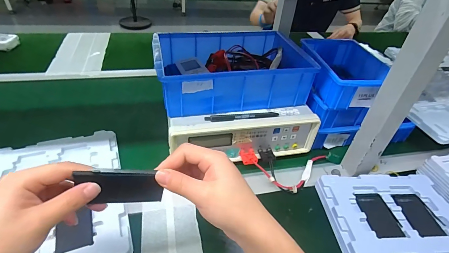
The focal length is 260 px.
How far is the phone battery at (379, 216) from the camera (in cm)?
43.7
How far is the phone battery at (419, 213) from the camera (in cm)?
44.4
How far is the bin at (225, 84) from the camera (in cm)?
54.8
